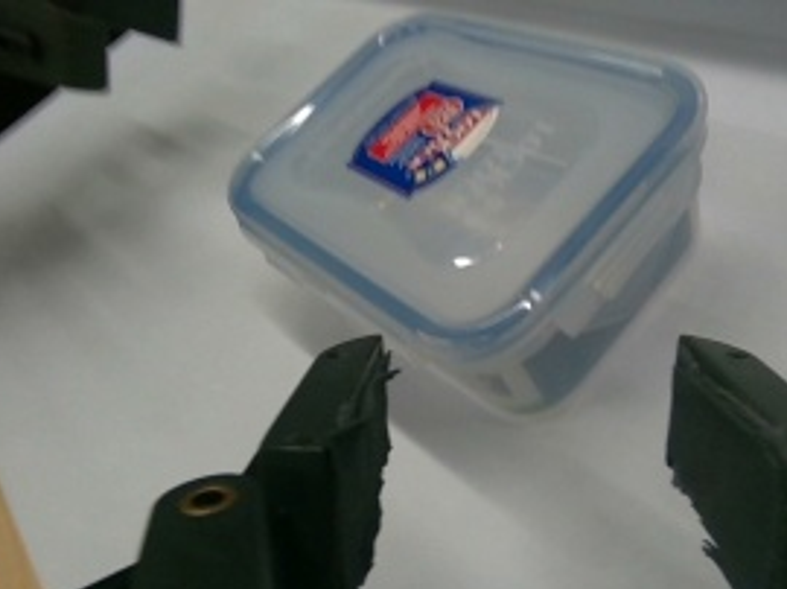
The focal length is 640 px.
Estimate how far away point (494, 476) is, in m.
0.17
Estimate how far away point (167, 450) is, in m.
0.22
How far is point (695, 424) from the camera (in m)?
0.09
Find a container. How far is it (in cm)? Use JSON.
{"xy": [473, 199], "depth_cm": 15.0}
